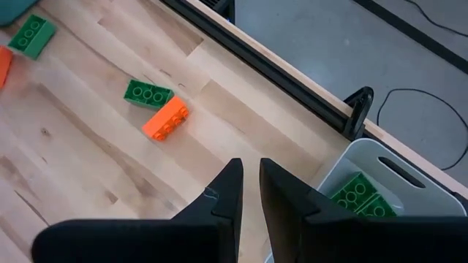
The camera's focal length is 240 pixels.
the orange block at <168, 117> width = 3 cm.
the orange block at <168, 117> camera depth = 32 cm.
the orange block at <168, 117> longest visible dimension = 6 cm.
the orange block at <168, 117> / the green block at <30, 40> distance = 27 cm.
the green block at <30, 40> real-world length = 6 cm.
